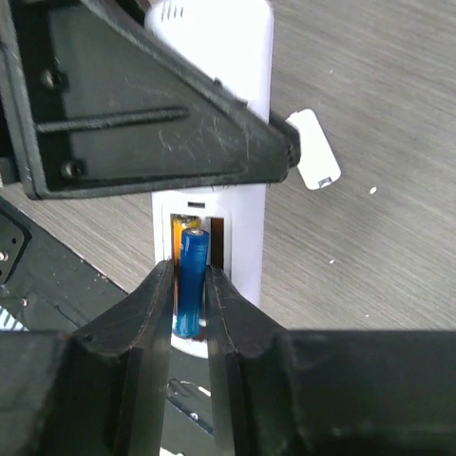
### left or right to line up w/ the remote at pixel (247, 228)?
Right.

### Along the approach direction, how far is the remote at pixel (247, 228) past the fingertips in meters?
0.007 metres.

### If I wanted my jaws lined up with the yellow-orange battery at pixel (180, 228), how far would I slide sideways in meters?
0.003 metres left.

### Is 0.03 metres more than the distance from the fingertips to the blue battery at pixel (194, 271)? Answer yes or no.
Yes.

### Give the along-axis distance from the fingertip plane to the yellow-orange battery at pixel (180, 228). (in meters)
0.008 metres.

